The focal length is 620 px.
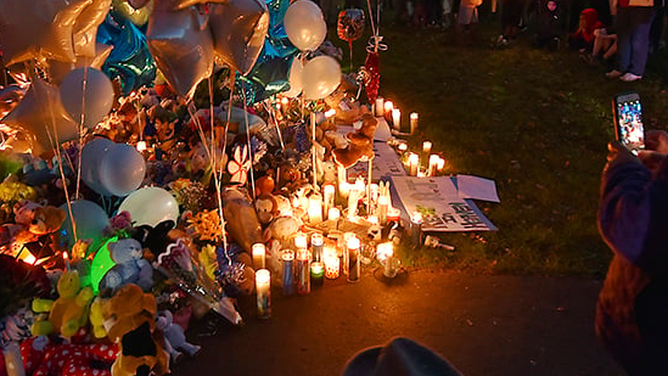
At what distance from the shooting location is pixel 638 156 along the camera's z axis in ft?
6.23

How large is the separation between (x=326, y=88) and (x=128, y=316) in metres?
2.35

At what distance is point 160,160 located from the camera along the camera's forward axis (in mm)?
4728

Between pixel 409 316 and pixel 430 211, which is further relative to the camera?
pixel 430 211

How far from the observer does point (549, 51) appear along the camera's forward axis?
10578mm

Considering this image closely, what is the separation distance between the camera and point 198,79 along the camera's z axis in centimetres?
318

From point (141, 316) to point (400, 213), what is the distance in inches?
88.5

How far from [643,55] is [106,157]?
7583mm

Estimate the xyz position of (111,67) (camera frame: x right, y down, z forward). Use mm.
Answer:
(-1477, -799, 3994)

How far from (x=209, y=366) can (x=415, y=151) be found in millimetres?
3721

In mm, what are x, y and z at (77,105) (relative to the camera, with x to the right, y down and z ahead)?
(-1337, -431, 3141)

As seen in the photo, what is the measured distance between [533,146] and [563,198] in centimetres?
129

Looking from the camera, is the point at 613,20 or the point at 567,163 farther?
the point at 613,20

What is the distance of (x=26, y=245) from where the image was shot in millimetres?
3601

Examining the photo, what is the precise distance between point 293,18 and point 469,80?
5044 millimetres

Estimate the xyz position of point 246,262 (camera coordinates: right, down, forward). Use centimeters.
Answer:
(-55, 45, 388)

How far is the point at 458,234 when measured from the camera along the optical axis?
4631 millimetres

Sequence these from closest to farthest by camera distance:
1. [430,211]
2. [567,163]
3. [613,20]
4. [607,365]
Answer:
[607,365]
[430,211]
[567,163]
[613,20]

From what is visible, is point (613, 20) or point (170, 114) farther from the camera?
point (613, 20)

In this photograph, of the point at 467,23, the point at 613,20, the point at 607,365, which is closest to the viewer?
the point at 607,365

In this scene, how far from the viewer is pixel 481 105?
7815mm

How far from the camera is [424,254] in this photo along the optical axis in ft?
14.2

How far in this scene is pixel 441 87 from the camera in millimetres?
8629
